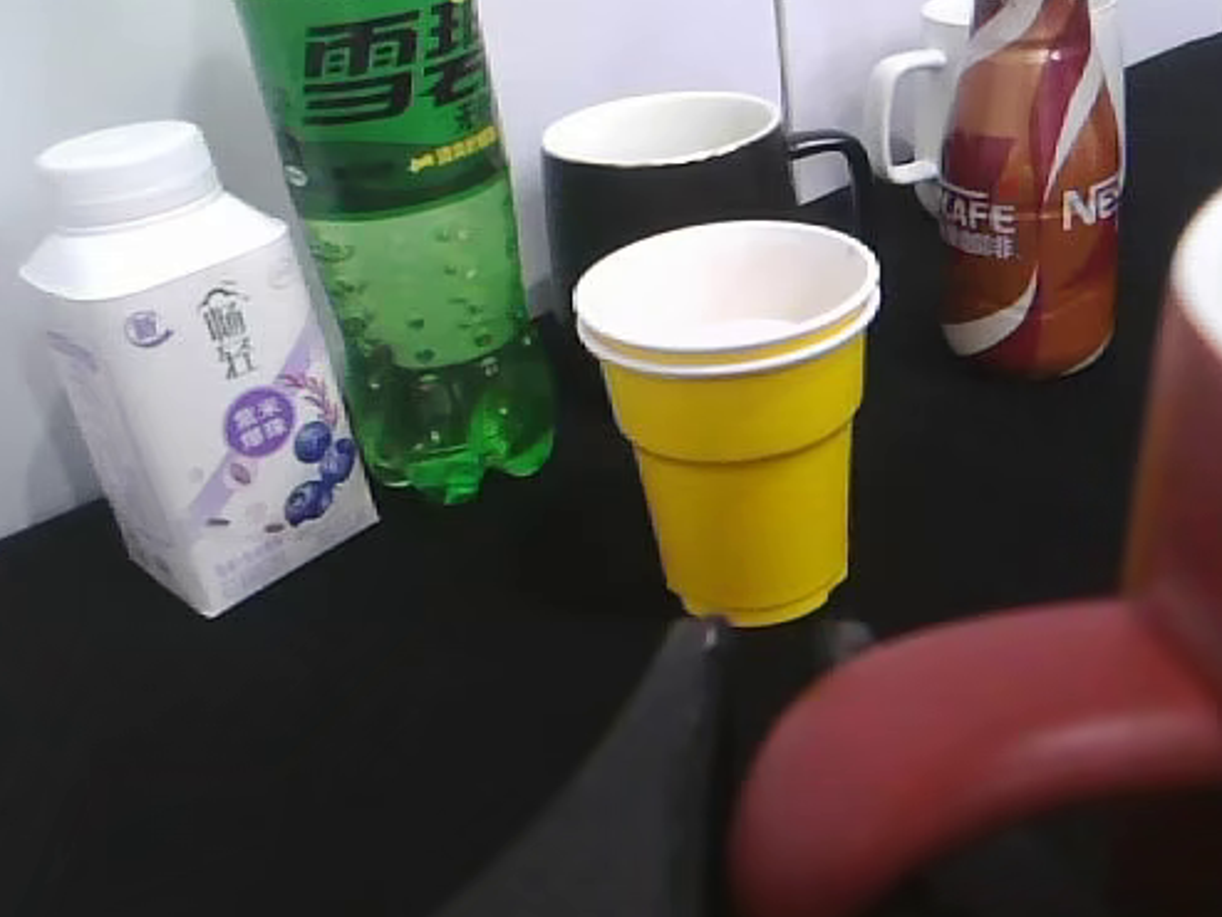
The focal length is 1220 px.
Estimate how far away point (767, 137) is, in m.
0.381
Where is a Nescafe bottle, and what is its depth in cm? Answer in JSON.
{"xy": [1029, 164], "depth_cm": 36.4}
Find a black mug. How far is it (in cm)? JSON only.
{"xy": [650, 164], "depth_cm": 36.2}
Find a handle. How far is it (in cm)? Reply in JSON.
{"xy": [915, 63], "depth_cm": 49.9}
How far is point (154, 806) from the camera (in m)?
0.261
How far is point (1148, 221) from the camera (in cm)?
49.5
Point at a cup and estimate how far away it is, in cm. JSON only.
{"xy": [710, 410], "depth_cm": 26.6}
